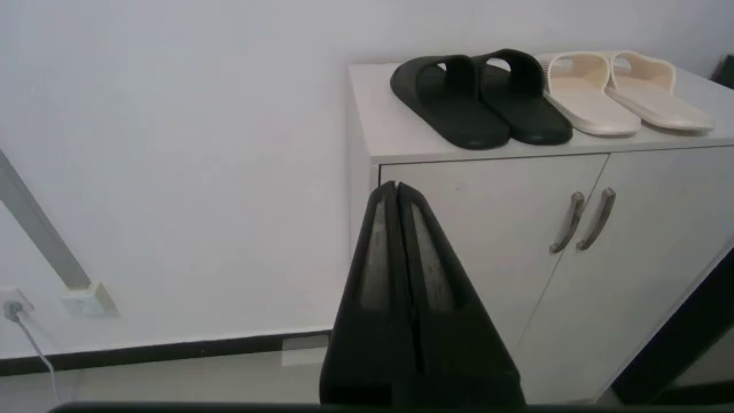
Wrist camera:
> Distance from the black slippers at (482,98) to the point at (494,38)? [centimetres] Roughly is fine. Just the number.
19
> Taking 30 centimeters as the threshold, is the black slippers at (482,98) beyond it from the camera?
yes
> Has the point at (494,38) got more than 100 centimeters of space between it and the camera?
no
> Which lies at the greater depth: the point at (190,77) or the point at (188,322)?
point at (188,322)
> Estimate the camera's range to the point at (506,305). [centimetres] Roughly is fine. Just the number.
46
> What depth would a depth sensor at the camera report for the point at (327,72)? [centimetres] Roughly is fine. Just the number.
50
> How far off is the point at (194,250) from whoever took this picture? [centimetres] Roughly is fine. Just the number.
64
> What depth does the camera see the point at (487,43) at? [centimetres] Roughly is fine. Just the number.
51
